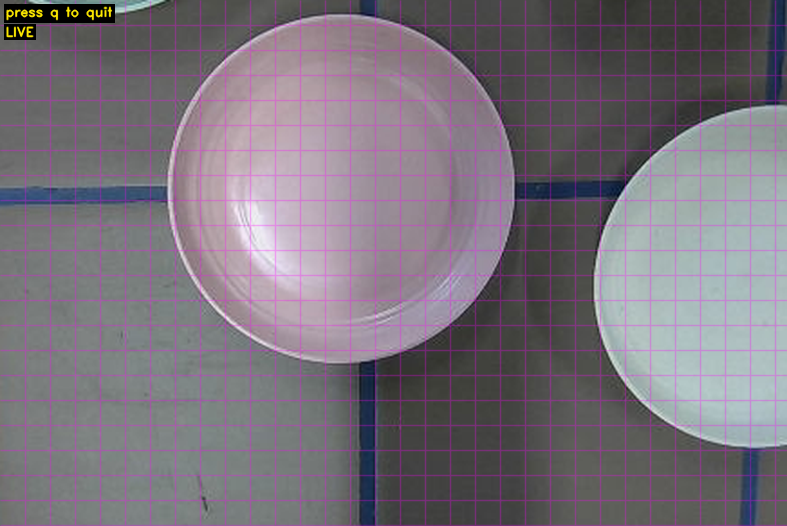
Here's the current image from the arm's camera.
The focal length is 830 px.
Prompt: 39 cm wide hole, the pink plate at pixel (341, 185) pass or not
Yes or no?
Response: yes

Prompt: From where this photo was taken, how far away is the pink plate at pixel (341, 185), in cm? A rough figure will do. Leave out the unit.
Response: 51

